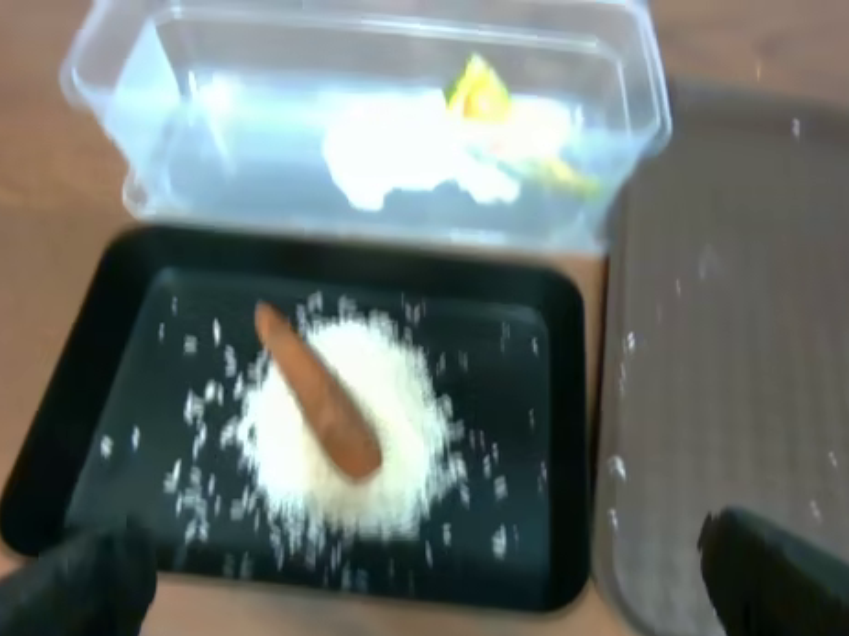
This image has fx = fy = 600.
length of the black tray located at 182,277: 279 millimetres.
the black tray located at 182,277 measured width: 188 millimetres.
